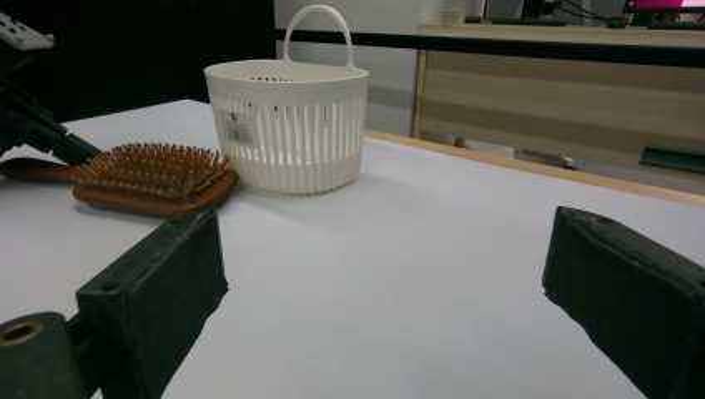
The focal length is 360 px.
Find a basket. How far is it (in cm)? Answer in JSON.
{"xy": [286, 125], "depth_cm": 29.5}
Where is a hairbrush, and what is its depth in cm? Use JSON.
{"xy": [153, 178], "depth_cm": 28.1}
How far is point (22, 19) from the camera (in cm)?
107.1
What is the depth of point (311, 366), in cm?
16.8
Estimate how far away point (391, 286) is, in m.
0.218
